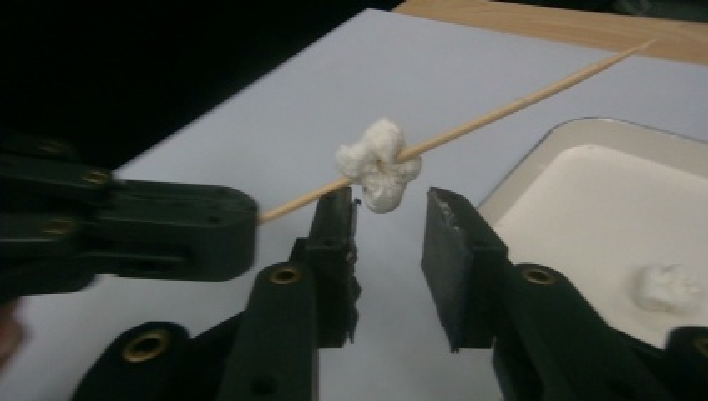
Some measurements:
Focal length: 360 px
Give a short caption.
White lump skewered on a wooden stick
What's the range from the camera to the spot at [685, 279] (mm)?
170
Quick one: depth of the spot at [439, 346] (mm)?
182
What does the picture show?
A black gripper's open jaws are near a white lump on a pointed wooden skewer, held by another dark gripper at left, with a pale tray holding another white lump on the right.
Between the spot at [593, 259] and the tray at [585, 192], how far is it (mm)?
47
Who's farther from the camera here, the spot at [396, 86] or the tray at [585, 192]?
spot at [396, 86]
